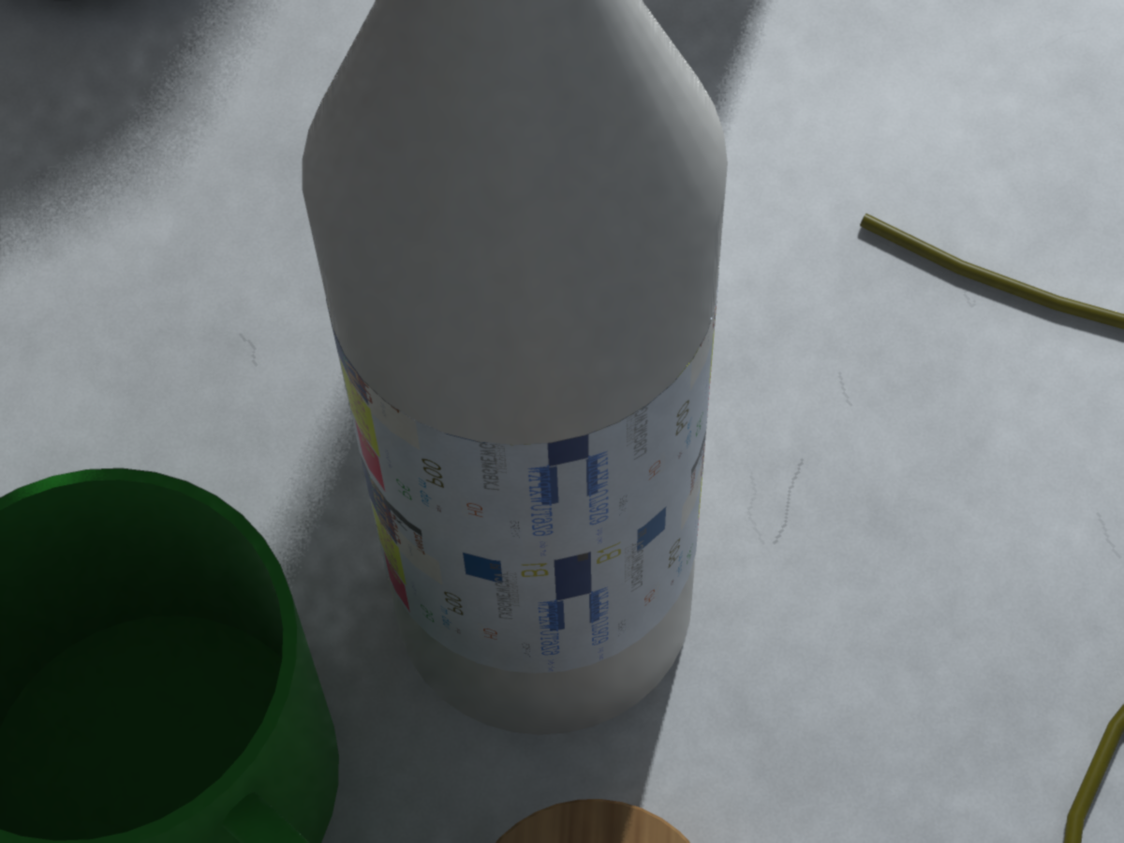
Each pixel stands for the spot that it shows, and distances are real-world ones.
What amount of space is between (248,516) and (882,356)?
17.6 cm

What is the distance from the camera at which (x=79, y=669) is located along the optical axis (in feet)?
1.72

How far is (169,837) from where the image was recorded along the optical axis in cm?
42.8

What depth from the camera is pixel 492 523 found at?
41.5 cm

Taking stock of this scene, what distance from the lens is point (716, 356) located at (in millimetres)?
568

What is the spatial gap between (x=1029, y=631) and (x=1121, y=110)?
0.17 m

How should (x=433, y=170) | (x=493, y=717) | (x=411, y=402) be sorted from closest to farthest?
(x=433, y=170)
(x=411, y=402)
(x=493, y=717)

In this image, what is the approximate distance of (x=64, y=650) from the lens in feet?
1.72

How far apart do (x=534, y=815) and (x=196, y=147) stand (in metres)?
0.23

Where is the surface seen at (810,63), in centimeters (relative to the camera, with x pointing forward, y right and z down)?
(61.7, 7.3, -10.6)

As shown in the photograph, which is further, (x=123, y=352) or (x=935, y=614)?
(x=123, y=352)

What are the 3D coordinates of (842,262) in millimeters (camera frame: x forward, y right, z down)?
(582, 78, -44)

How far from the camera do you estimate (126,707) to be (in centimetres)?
51.8

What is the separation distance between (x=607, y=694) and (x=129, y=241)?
19.8 cm

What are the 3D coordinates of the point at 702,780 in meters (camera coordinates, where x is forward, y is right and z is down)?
(0.510, 0.034, 0.088)

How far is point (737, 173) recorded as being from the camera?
59.8 cm

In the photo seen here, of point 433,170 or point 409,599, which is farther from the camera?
point 409,599

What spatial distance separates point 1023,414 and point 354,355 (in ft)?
0.77

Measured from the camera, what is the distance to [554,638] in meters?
0.46

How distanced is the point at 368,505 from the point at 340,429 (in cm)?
2.4

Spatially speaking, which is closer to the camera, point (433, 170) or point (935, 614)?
point (433, 170)

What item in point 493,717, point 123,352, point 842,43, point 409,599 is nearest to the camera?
point 409,599

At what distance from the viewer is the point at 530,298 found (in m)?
0.35
